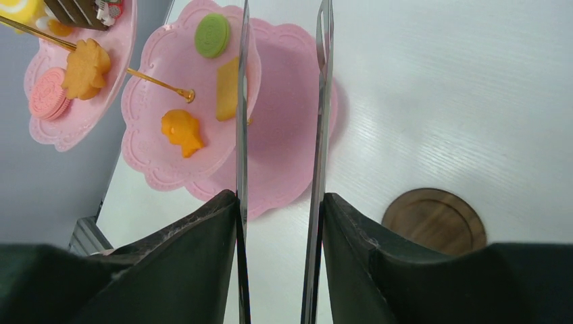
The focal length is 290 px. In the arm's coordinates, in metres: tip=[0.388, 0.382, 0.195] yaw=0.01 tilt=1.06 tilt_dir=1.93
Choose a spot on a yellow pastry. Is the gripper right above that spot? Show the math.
Yellow pastry: pixel (180, 125)
Going straight down, the gripper lands at: (373, 191)
Error right in the picture ≈ -0.152 m
Error up in the picture ≈ 0.066 m
Picture right, in the arm's axes = (cos(yaw), sin(yaw)) = (cos(0.01), sin(0.01)) = (1.000, 0.010)
Picture up, in the arm's axes = (-sin(yaw), cos(yaw)) = (-0.010, 1.000)
Move = error right · picture right + error up · picture up = -0.152 · (1.000, 0.010) + 0.066 · (-0.010, 1.000) = (-0.153, 0.064) m
Target = tip + move = (0.388, 0.382) + (-0.153, 0.064) = (0.235, 0.446) m
Length of the move = √((-0.153)² + 0.064²) = 0.166 m
Lined up (within 0.02 m)? 0.166 ≥ 0.02, so no
